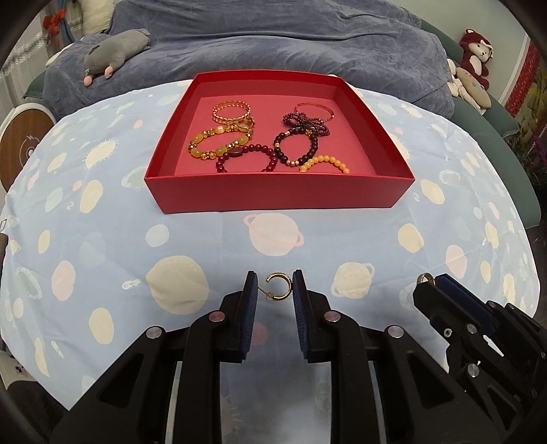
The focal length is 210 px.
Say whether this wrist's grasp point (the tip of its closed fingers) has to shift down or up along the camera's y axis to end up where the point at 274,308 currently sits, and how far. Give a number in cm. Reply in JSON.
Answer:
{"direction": "down", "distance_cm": 3.0}

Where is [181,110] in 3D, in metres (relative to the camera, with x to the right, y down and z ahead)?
(-0.112, -0.134, 0.211)

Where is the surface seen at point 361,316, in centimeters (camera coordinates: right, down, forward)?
(7.1, 7.7, 14.9)

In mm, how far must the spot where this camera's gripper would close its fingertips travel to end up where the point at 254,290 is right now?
25

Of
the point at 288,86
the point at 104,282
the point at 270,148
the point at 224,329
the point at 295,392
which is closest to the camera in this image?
the point at 224,329

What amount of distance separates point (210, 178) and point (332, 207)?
0.380ft

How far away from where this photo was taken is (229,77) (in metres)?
0.274

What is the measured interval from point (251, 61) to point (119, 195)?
2.439ft

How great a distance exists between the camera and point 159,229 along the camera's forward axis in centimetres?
17.3

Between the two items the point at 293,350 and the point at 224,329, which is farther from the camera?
the point at 293,350

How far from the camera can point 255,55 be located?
62.6 centimetres

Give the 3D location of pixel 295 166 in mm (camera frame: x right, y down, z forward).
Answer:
(23, -61, 225)

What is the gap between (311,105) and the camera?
0.302 metres

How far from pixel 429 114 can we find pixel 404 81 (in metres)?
0.523

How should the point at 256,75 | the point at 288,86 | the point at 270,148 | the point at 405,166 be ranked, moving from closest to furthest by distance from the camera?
1. the point at 405,166
2. the point at 270,148
3. the point at 256,75
4. the point at 288,86

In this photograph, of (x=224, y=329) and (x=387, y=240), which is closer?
(x=224, y=329)

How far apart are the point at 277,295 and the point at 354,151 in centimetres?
20.3

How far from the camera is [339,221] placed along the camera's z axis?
19.3cm

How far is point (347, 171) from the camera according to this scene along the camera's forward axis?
0.221 metres

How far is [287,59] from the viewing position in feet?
2.102

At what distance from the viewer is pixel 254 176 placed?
0.492 feet

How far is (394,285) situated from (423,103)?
1089 mm

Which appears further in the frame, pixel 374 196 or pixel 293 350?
pixel 374 196

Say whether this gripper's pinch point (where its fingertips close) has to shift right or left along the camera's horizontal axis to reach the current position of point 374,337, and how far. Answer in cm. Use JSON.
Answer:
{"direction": "right", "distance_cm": 4.0}

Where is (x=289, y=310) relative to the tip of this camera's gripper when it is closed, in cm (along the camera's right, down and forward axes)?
(1.2, 3.3, 1.9)

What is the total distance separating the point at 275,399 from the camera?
112 mm

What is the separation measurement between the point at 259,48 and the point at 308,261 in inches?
34.35
